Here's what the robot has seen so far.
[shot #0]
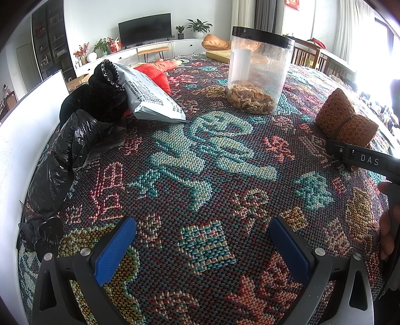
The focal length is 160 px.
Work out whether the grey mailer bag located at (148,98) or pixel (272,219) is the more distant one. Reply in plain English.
Probably the grey mailer bag located at (148,98).
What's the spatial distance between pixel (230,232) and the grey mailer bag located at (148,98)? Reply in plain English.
Roughly 13.6 cm.
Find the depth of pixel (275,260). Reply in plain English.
About 8.9 cm.
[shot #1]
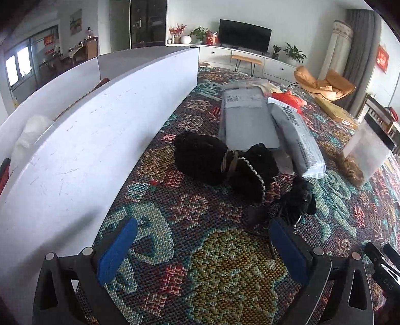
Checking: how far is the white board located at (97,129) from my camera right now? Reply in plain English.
About 10.1 cm.
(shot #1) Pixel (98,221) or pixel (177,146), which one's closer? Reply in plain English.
It looks like pixel (98,221) is nearer.
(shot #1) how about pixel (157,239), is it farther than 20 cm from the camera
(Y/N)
N
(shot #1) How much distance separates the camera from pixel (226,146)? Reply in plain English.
Roughly 15.6 cm.
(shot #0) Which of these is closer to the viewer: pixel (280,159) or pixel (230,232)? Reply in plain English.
I'd say pixel (230,232).
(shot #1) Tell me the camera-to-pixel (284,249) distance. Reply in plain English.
Approximately 7.3 cm.
